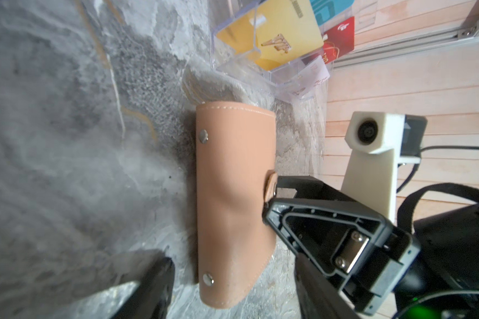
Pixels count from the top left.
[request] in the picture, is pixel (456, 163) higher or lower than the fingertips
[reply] Higher
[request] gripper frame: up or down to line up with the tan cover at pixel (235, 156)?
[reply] Up
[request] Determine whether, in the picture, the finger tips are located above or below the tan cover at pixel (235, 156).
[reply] Below
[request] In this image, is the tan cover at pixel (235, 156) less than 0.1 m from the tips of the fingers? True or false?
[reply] True
